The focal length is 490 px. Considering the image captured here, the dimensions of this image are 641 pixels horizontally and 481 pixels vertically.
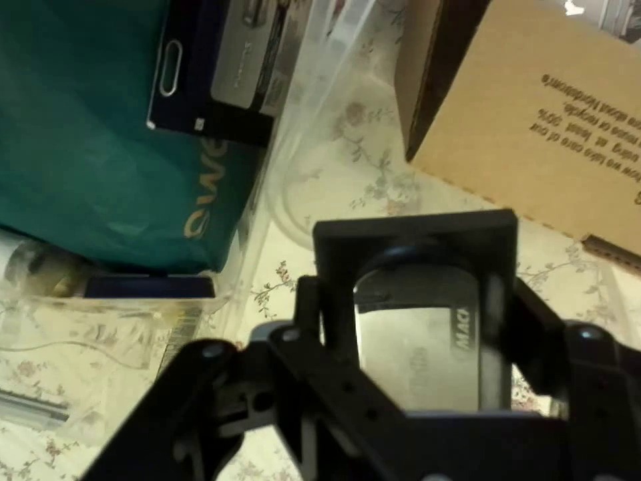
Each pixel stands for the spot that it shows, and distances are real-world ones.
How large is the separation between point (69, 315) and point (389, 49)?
0.54m

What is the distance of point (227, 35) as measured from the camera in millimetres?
323

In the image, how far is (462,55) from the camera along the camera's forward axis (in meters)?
0.26

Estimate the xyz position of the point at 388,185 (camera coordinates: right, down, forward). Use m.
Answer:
(0.072, -0.059, 0.521)

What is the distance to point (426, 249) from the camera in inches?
5.44

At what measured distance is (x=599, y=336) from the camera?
0.398 ft

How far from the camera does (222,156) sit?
373 mm

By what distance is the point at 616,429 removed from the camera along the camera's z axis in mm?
82

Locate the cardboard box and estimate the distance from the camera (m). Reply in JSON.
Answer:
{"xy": [593, 133], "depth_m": 0.260}

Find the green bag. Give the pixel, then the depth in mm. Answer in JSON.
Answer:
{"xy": [65, 133], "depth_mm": 273}

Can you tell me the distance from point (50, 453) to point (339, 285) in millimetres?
867

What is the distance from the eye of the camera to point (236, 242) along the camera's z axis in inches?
16.40

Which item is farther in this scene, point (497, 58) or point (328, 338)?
point (497, 58)

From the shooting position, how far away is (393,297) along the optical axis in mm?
144

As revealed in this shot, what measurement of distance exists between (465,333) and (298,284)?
52mm

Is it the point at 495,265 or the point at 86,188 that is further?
the point at 86,188

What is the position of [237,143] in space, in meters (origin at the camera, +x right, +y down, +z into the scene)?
(-0.066, -0.076, 0.388)

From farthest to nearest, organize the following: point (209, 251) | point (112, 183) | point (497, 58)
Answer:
point (209, 251)
point (112, 183)
point (497, 58)

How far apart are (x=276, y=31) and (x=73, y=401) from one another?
2.156ft
